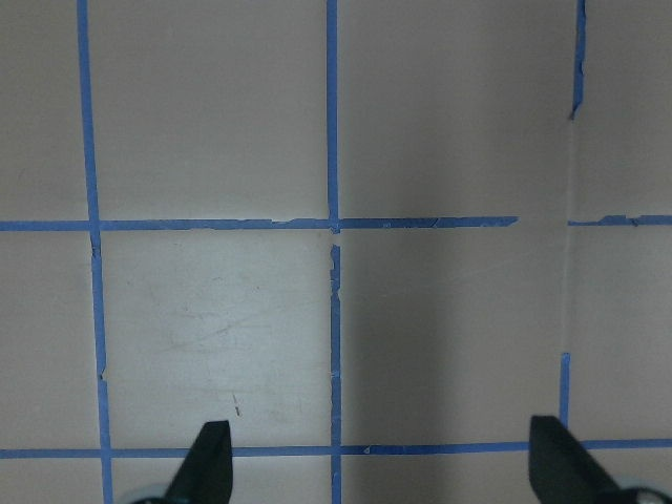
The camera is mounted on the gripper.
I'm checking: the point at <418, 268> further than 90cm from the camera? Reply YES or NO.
NO
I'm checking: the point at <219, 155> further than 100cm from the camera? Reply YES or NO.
NO
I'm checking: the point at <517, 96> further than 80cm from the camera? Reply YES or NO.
NO
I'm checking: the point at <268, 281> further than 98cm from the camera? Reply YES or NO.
NO
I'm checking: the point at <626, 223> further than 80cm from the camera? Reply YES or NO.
NO
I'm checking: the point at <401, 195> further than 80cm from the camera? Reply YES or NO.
NO
